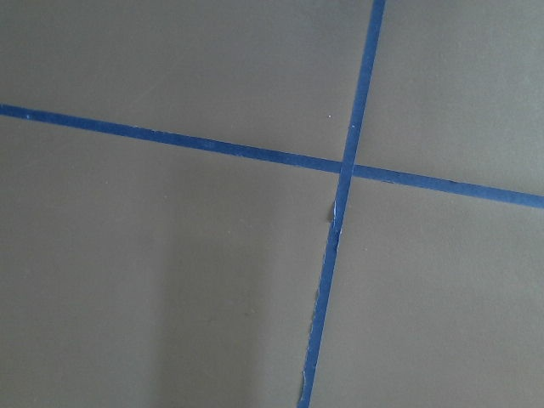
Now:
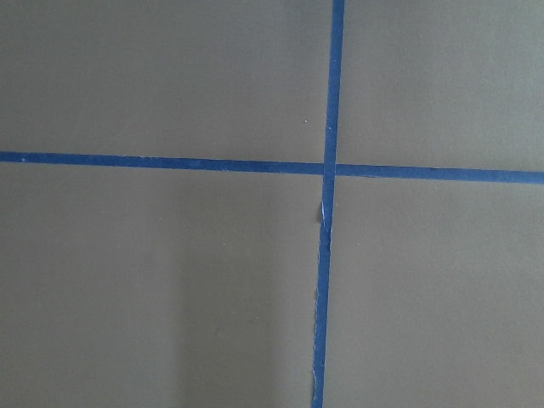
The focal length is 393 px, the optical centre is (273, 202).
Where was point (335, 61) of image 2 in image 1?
[368, 58]
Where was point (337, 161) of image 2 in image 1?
[355, 162]
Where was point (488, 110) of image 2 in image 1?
[516, 130]
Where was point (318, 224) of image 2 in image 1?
[328, 224]
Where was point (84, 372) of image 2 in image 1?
[67, 345]
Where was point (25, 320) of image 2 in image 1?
[11, 284]
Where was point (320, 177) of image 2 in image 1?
[337, 175]
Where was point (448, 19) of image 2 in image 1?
[489, 31]
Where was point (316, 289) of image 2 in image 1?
[317, 289]
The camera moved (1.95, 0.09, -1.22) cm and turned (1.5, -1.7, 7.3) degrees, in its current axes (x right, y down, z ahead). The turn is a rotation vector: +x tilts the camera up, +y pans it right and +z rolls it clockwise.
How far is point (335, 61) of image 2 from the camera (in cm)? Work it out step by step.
Match in image 1: (368, 58)
Lens distortion: small
Without the rotation = (368, 58) rotated by (-1.5, 1.7, -7.3) degrees = (361, 57)
Parallax in x = 361 - 335 = 26 px
Pixels from centre = 361 - 273 = 88 px
Depth = (focal length × move right - pixels from centre × move ahead) / parallax = (393 × 1.95 - 88 × (-1.22)) / 26 = (766.35 - (-107.36)) / 26 = 873.71 / 26 = 33.6 cm
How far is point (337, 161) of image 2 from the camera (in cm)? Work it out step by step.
Match in image 1: (355, 162)
Lens distortion: small
Without the rotation = (355, 162) rotated by (-1.5, 1.7, -7.3) degrees = (362, 161)
Parallax in x = 362 - 337 = 25 px
Pixels from centre = 362 - 273 = 89 px
Depth = (focal length × move right - pixels from centre × move ahead) / parallax = (393 × 1.95 - 89 × (-1.22)) / 25 = (766.35 - (-108.58)) / 25 = 874.93 / 25 = 35.0 cm
